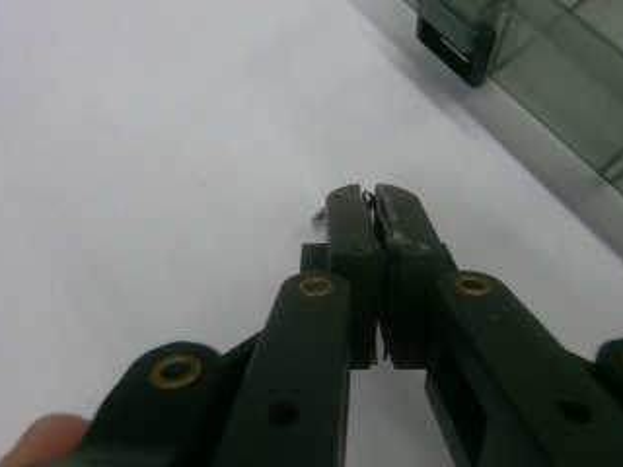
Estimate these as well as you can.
| camera range to the box wall at [610, 88] | 9.0 centimeters |
| the spot at pixel [160, 109] minus the spot at pixel [470, 292] depth | 8.5 centimeters |
| d(the box wall at [610, 88], the spot at pixel [168, 364]) | 10.6 centimeters |
| true distance the spot at pixel [160, 109] to the spot at pixel [600, 263] | 15.1 centimeters |
| the spot at pixel [211, 372] camera range | 6.1 centimeters |
| the spot at pixel [168, 364] observed depth | 6.3 centimeters |
| nearer the camera, the spot at pixel [600, 263] or the spot at pixel [281, 409] | The spot at pixel [281, 409] |
| distance between the spot at pixel [281, 409] and the spot at pixel [514, 353] | 3.3 centimeters |
